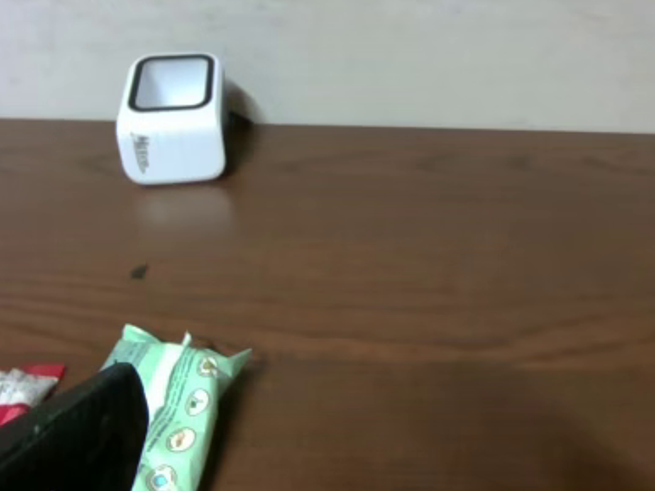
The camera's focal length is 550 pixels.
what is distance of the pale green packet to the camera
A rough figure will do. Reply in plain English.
The pale green packet is at a depth of 26 centimetres.
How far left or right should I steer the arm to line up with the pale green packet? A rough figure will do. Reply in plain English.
The lateral move that lines the hand up with the pale green packet is 11 centimetres left.
